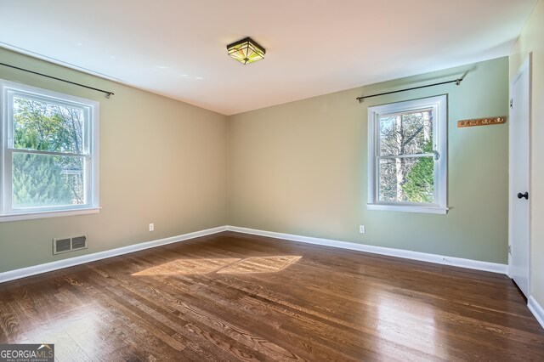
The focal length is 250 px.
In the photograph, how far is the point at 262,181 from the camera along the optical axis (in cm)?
507

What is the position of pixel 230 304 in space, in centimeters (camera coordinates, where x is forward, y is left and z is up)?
(225, 38, -113)

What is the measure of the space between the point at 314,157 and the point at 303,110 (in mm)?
908

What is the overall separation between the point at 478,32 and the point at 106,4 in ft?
11.4

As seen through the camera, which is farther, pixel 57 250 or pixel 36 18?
pixel 57 250

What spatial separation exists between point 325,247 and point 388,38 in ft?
10.00

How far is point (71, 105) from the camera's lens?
10.8 ft

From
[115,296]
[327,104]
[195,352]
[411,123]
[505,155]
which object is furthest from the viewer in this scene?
[327,104]

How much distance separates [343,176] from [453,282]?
1987 millimetres

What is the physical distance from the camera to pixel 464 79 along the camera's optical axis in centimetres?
317

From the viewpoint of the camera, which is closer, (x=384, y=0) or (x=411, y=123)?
(x=384, y=0)

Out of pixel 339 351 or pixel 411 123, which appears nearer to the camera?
pixel 339 351

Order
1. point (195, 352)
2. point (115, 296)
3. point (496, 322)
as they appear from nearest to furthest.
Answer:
point (195, 352) < point (496, 322) < point (115, 296)

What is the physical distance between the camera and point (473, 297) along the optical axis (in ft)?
7.74

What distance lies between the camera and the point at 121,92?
3.75m

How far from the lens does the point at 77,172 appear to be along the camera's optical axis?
132 inches

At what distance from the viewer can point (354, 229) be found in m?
3.97

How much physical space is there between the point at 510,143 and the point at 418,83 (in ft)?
4.32

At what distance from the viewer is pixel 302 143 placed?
179 inches

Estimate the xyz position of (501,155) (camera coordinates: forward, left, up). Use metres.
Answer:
(2.96, -2.75, 0.31)

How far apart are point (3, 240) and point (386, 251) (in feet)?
15.8

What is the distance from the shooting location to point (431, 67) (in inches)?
129

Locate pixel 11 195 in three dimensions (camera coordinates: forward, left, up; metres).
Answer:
(2.78, 2.95, -0.16)
